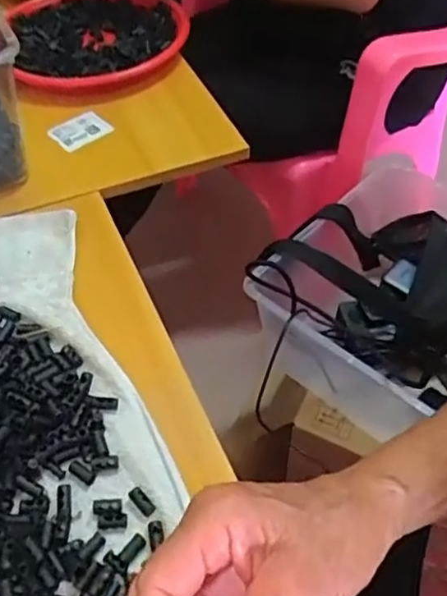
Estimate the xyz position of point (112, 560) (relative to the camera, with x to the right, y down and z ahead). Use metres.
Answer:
(-0.067, 0.158, 0.399)

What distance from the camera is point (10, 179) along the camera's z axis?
0.61 m

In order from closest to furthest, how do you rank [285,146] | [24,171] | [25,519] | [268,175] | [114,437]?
[25,519], [114,437], [24,171], [268,175], [285,146]

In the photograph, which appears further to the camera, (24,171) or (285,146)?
(285,146)

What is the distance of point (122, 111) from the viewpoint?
702mm

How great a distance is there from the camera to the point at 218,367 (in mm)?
1018

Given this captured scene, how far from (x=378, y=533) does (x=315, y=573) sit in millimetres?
45

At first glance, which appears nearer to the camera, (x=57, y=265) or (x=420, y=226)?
(x=57, y=265)

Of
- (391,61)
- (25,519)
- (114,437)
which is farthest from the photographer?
(391,61)

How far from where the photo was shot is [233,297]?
1.12m

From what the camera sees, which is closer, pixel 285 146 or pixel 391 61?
pixel 391 61

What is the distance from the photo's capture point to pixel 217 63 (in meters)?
1.05

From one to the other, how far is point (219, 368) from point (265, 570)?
2.438 feet

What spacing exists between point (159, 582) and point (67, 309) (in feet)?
0.95

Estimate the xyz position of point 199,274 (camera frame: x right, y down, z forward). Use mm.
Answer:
(-41, -40, 1096)

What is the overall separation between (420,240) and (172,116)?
38.4 centimetres

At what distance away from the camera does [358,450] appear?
74.3 centimetres

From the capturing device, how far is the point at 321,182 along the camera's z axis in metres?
0.98

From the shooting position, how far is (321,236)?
2.660 feet

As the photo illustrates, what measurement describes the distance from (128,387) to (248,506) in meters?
0.21

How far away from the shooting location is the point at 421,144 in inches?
41.57

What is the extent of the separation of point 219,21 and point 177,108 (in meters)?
0.35

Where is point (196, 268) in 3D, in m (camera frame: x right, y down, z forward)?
(-0.045, -0.051, 1.087)
